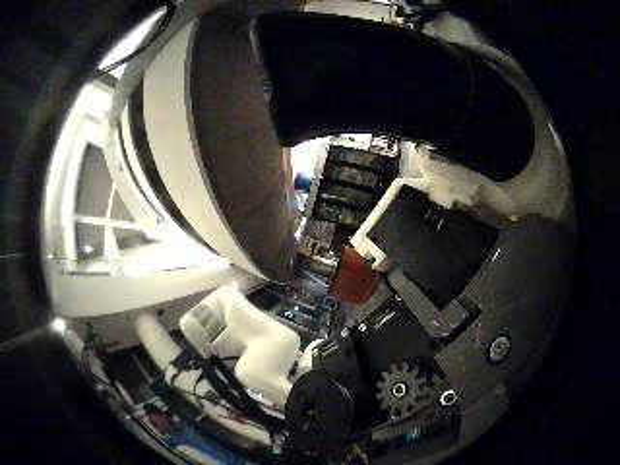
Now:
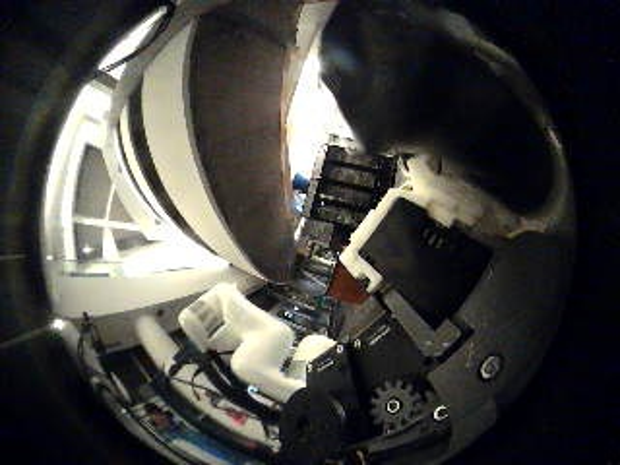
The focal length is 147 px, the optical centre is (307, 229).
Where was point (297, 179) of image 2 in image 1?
[299, 179]
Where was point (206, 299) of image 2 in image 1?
[207, 303]
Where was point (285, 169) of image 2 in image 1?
[287, 169]
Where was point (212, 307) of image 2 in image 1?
[213, 311]
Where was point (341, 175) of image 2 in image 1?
[343, 174]
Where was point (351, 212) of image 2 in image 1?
[353, 211]
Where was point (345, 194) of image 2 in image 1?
[347, 194]
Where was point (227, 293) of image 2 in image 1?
[228, 294]
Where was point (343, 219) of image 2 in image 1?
[345, 219]
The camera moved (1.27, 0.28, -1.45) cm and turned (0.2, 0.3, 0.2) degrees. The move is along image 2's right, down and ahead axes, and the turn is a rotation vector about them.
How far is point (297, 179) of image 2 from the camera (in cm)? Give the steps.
Match in image 1: (299, 179)
Lens distortion: small
Corrected for the turn = (299, 179) rotated by (-0.2, -0.3, -0.2) degrees = (298, 180)
Shift in x = 298 - 297 = 1 px, too small to triangulate
Depth ≈ 384.6 cm
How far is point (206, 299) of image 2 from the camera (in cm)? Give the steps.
Match in image 1: (207, 303)
Lens distortion: too large to triangulate
Depth ≈ 30.5 cm
